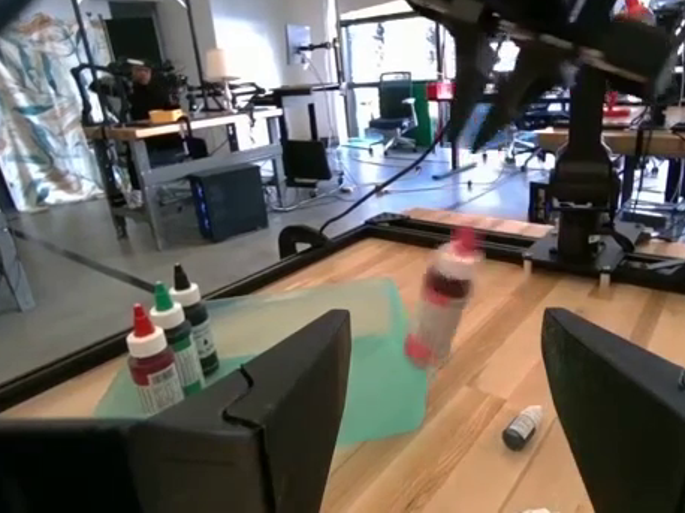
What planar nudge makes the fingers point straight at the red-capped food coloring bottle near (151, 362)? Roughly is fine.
214 mm to the left, 162 mm down.
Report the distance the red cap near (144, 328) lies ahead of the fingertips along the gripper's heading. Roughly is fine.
242 mm.
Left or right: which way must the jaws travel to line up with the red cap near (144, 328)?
Left.
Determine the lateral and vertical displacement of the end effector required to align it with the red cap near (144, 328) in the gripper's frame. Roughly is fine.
219 mm to the left, 135 mm down.
